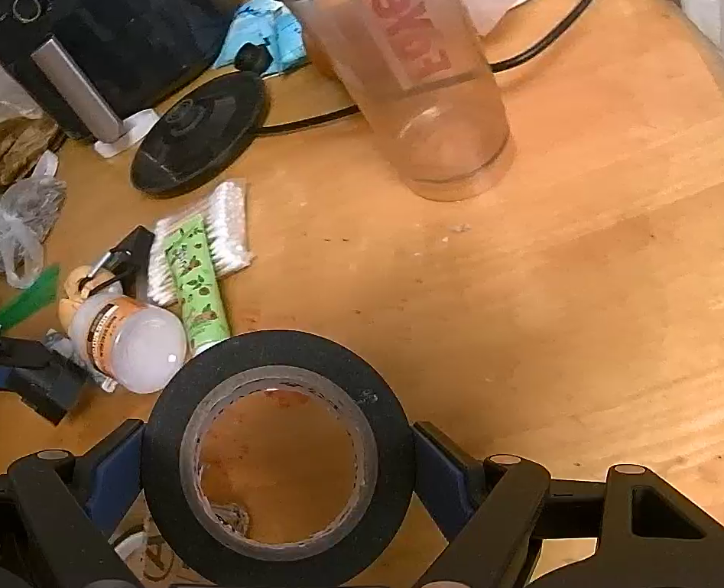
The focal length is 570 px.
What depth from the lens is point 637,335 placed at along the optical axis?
214 mm

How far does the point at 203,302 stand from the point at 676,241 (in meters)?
0.247

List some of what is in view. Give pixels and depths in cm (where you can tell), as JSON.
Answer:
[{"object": "black tape roll", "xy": [277, 456], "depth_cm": 26.2}, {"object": "clear shaker bottle", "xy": [393, 21]}]

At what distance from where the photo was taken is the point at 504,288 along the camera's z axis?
0.254m

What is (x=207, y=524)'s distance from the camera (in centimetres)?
11.4

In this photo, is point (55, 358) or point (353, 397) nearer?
point (353, 397)

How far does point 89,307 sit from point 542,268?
0.808 feet

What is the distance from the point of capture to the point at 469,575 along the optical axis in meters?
0.064

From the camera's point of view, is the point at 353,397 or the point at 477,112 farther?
the point at 477,112

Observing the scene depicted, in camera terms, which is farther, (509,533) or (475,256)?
(475,256)

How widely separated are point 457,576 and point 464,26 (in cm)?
22.6

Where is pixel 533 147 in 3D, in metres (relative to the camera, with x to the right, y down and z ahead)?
(0.095, -0.080, 0.297)

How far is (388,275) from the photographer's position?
0.287m

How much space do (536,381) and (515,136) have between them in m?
0.151

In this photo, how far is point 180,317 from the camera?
12.94 inches

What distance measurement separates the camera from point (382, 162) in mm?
338

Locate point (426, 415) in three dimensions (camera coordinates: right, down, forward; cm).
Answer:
(2.8, 5.1, 23.5)

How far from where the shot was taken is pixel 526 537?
0.243 ft
